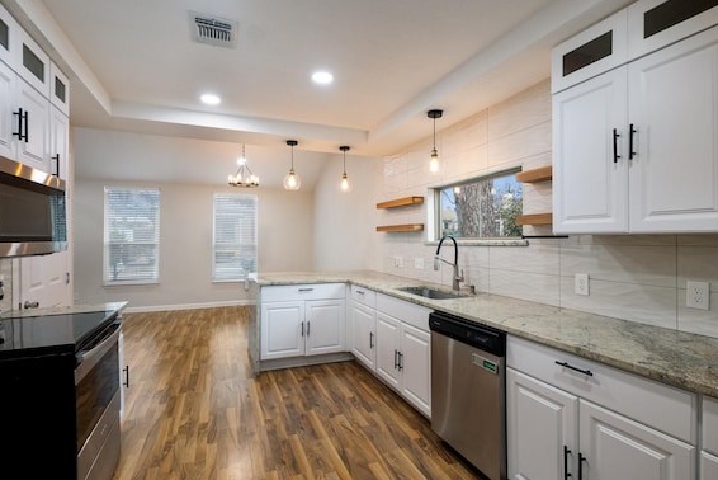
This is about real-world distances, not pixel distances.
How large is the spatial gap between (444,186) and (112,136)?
494cm

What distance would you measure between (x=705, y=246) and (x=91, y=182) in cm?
752

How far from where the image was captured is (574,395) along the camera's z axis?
1.46 m

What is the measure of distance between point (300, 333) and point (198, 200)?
424cm

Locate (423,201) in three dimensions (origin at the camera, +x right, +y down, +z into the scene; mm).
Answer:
(659, -400, 3578)

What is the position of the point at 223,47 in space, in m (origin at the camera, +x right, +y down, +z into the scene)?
(-0.85, -1.21, 2.13)

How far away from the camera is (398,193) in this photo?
13.4 feet

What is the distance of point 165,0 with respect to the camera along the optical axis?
172 cm

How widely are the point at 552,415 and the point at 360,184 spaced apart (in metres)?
3.95

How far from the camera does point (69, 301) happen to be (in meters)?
2.82

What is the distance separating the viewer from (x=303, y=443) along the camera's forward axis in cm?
222

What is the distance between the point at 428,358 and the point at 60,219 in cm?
238

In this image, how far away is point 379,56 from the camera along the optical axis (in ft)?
7.51

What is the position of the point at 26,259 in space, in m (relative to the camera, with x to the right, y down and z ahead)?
(-2.05, 0.12, 2.04)

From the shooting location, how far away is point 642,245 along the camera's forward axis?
1.79 meters

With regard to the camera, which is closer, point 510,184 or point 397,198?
point 510,184

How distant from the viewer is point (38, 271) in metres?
2.18

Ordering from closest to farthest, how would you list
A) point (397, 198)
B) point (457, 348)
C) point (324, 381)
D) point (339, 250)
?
point (457, 348), point (324, 381), point (397, 198), point (339, 250)

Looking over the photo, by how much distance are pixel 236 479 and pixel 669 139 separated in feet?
8.61

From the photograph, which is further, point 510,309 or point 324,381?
point 324,381

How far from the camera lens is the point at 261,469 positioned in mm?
1955

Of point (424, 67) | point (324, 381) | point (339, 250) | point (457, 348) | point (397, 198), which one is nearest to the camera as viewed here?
point (457, 348)

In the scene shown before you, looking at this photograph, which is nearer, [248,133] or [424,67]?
[424,67]
